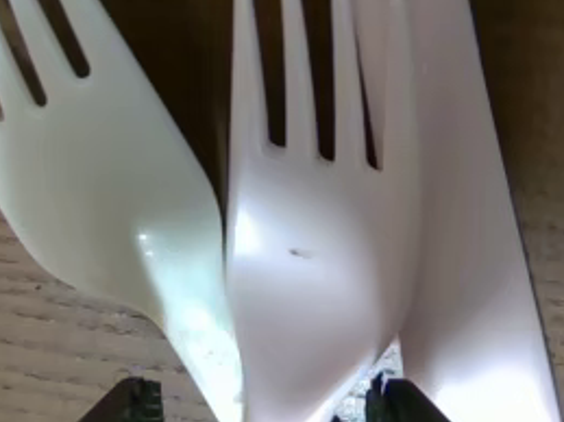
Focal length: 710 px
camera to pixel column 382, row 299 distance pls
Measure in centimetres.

Depth: 9.1 cm.

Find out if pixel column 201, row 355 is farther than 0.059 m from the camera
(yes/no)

Yes.

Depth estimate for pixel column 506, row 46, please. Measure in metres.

Depth: 0.088 m.

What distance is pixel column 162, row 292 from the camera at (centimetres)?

10.2 cm from the camera.

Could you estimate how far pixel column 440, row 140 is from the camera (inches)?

Maybe 3.4 in.

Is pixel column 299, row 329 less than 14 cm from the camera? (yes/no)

Yes.

